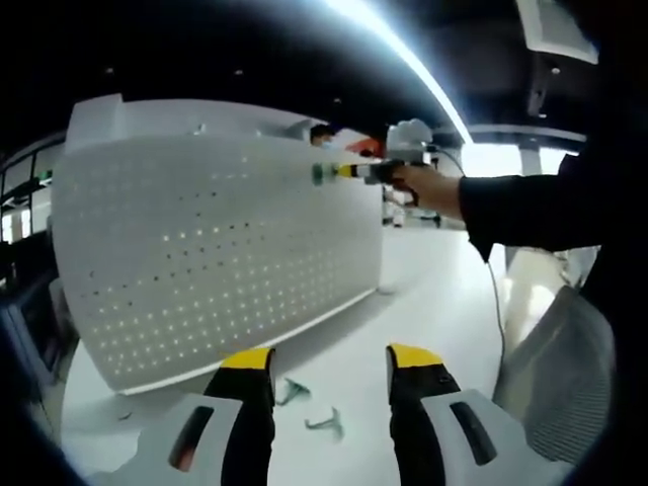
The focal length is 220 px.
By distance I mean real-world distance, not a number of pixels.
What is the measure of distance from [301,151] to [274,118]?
2970mm

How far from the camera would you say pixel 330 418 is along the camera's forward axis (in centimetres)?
21.1

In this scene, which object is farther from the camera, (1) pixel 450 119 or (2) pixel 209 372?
(1) pixel 450 119

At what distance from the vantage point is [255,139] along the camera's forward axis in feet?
0.989

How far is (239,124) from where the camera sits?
236.2 cm

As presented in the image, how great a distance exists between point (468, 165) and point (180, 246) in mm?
5454

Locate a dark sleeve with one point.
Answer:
(527, 208)

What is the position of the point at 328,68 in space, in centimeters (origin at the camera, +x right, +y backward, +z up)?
(1.7, -211.7, 237.0)

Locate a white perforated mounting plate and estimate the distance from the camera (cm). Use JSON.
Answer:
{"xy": [213, 254], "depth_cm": 28.2}

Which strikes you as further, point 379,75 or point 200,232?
point 379,75

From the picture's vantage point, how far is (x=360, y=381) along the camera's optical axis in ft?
0.914

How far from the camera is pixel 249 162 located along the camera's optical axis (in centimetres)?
30.2

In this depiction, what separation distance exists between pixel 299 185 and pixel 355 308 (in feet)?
1.050

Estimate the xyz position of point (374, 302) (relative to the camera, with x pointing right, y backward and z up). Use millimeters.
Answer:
(123, -544, -143)

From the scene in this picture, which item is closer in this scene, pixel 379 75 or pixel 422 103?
pixel 379 75

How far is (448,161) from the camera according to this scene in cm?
427.0

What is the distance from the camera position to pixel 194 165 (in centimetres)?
24.2

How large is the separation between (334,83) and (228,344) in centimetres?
335.7

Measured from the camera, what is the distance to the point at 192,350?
26.3 cm
